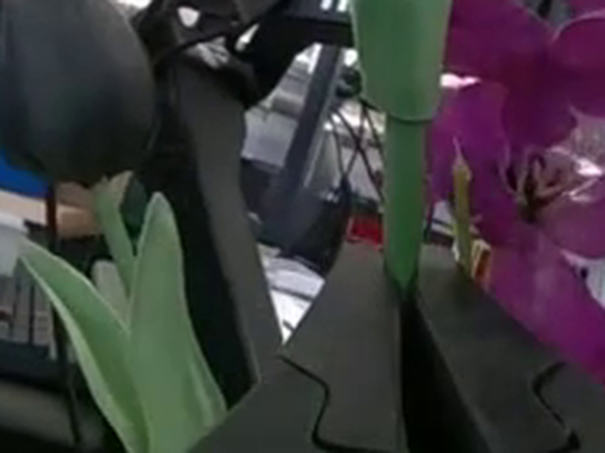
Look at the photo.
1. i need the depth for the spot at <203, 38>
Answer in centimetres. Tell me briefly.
The estimated depth of the spot at <203, 38> from the camera is 45.3cm.
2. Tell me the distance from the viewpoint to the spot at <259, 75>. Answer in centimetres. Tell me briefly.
Looking through the camera, the spot at <259, 75> is about 49.5cm away.
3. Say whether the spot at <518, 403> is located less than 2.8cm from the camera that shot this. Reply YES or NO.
NO
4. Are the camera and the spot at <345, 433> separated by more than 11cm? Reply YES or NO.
NO
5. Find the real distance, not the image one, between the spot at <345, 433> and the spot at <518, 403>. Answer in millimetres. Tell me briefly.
The spot at <345, 433> and the spot at <518, 403> are 14mm apart.
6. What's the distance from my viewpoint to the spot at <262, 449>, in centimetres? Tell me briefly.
The camera is separated from the spot at <262, 449> by 6.0cm.
